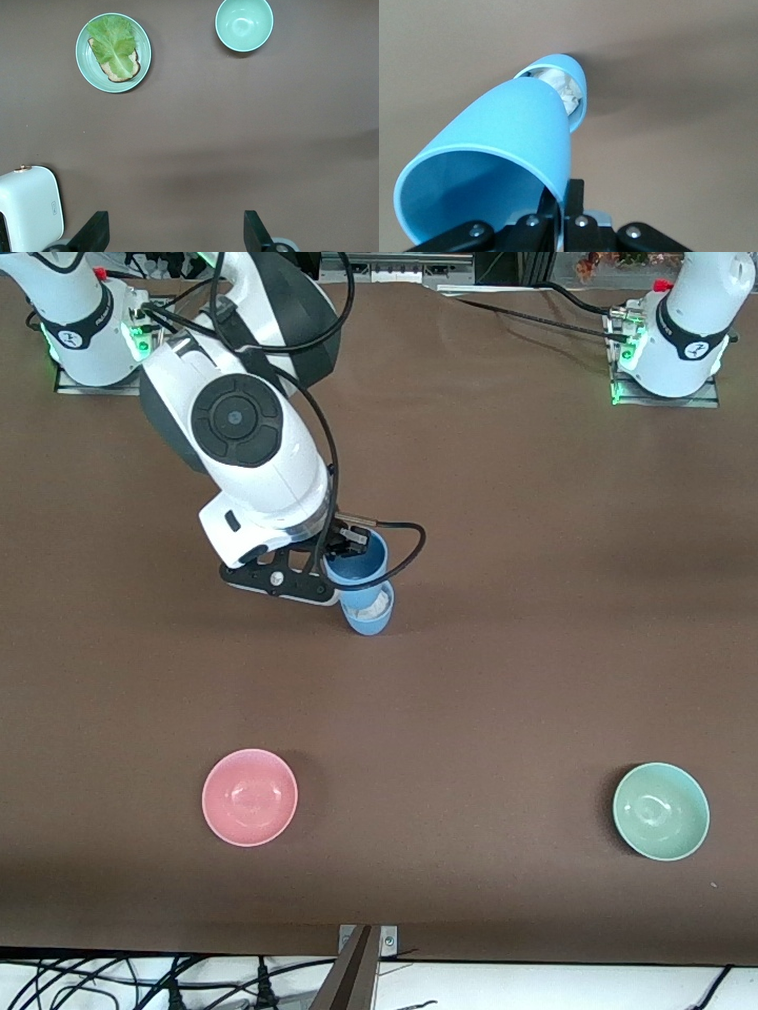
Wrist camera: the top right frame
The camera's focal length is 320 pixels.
**Question:** From the hand camera, give the held blue cup at (488, 148)'s vertical offset from the gripper centerline.
**Answer:** Up 3.9 cm.

**Question:** Looking at the image, how far left or right of the fingertips is the held blue cup at (488, 148)?
**Answer:** Left 2.8 cm.

**Question:** the depth at the held blue cup at (488, 148)?
**Answer:** About 12.4 cm.

